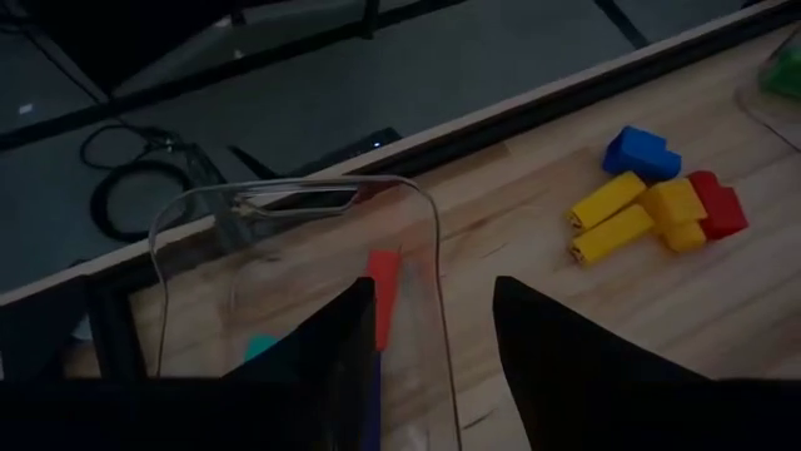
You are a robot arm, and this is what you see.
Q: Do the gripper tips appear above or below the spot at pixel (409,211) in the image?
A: Below
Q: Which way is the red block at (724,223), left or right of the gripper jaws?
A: right
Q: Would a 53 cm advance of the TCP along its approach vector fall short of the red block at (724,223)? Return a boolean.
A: False
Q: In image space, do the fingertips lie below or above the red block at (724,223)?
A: Below
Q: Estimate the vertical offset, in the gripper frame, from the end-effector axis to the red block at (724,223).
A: Down 5.4 cm
